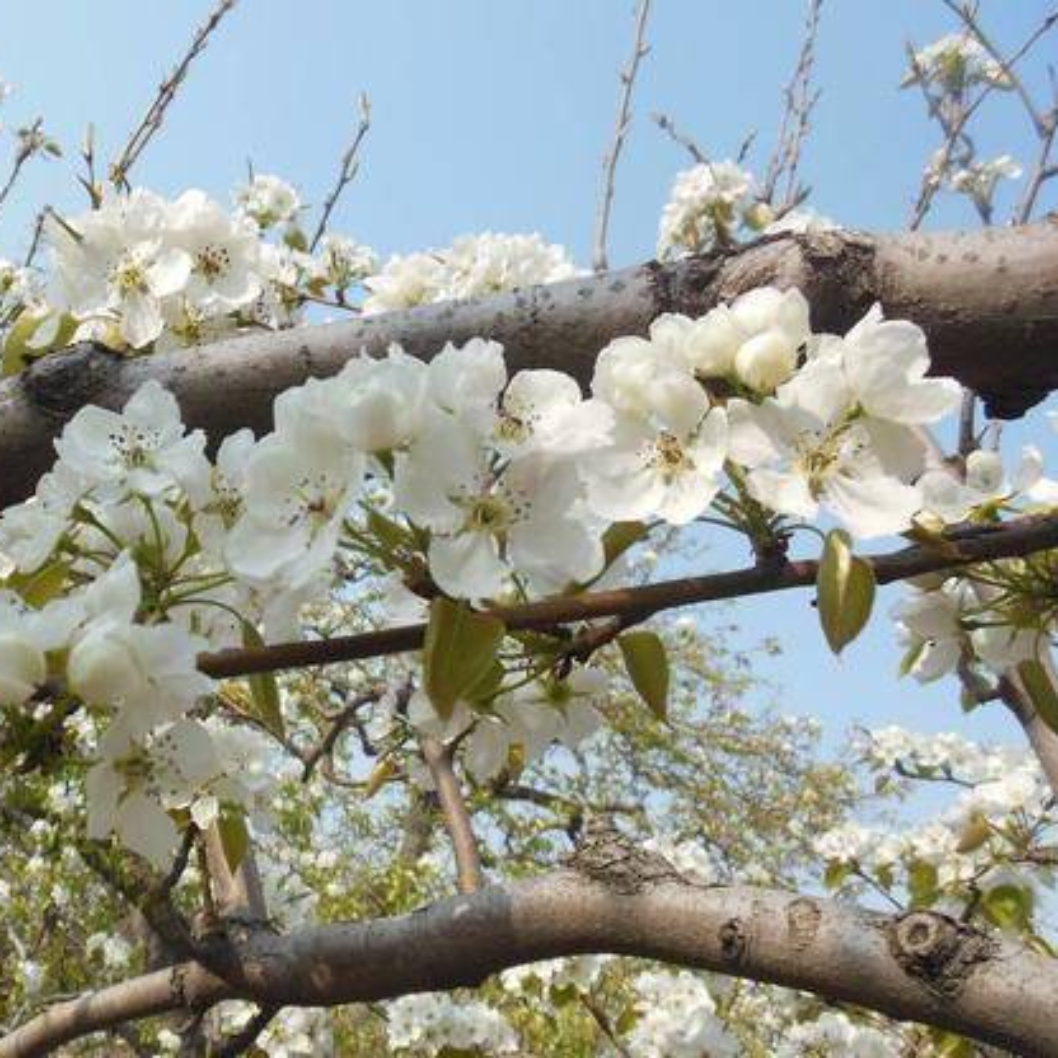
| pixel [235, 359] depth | 43.7 centimeters |
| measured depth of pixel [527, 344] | 42.3 centimeters |
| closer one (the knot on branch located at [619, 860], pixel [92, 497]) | pixel [92, 497] |
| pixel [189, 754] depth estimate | 32.3 centimeters |
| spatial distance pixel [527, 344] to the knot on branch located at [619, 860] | 16.7 centimeters |
